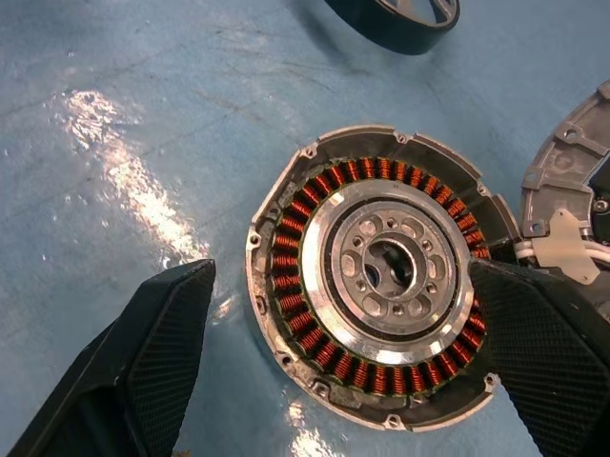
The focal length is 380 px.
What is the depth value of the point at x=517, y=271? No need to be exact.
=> 8 centimetres.
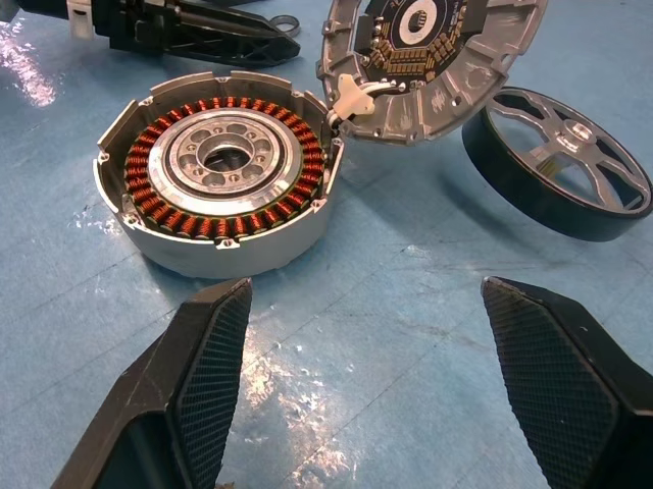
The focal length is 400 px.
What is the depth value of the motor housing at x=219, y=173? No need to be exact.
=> 15 centimetres.
